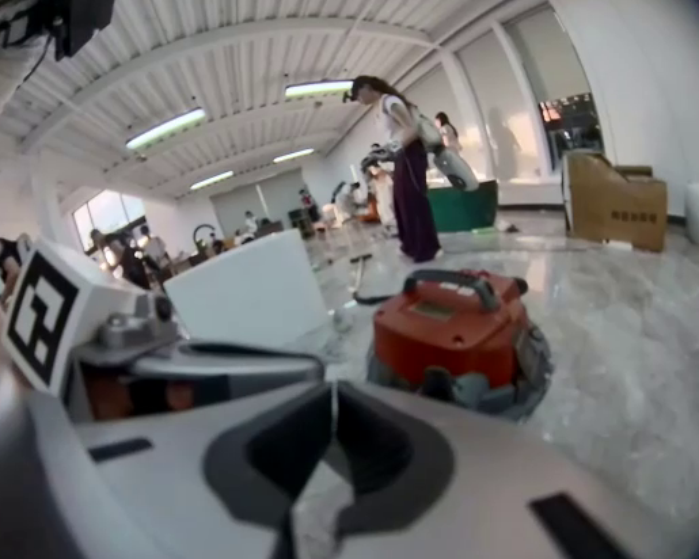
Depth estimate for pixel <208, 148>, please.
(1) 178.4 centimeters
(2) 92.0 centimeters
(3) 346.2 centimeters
3

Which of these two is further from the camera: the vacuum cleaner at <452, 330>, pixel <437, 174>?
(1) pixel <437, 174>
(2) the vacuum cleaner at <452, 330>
1

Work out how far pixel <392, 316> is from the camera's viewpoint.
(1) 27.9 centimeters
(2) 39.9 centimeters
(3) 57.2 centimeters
1

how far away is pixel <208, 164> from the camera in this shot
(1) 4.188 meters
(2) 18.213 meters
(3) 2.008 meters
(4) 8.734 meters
1

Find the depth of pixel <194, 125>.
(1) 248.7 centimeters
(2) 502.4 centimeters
1

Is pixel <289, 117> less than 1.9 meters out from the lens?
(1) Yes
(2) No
2

